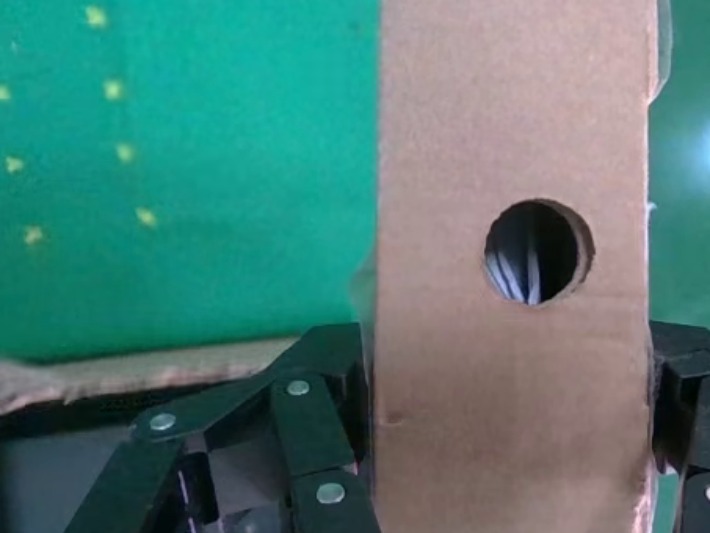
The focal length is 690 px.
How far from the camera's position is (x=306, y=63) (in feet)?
1.931

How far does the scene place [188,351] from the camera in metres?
0.552

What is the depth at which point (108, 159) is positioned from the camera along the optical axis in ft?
1.825

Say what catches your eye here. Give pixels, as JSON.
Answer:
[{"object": "box", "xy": [511, 87]}]

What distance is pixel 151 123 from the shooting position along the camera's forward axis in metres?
0.563

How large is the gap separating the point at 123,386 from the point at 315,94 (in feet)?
0.898

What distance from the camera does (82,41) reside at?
558 mm

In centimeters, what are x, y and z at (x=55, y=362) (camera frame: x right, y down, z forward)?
(-21.8, 7.2, 54.7)

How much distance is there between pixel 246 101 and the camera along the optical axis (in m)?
0.579

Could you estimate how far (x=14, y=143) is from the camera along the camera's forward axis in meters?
0.545

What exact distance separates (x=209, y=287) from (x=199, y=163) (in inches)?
3.86

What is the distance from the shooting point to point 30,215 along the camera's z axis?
0.545m

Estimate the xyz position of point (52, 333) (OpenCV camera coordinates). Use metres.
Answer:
(-0.219, 0.050, 0.545)

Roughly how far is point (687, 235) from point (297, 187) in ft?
1.250

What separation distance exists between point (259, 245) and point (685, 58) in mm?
455
